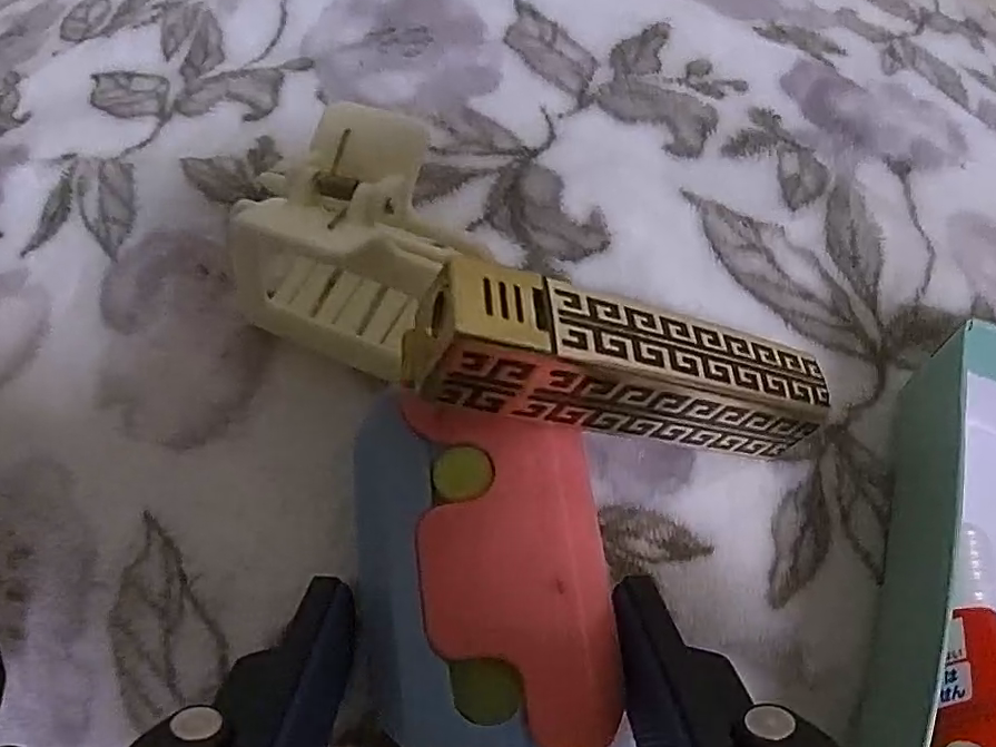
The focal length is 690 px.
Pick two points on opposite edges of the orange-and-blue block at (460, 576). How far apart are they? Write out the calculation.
Physical size ≈ 4.3 cm
Edge pixels: (356, 590), (603, 558)
Size in the image = √((603 - 356)² + (590 - 558)²) = 249 px
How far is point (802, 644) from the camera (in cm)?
11.8
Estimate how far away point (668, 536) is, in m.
0.129
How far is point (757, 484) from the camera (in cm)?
13.3
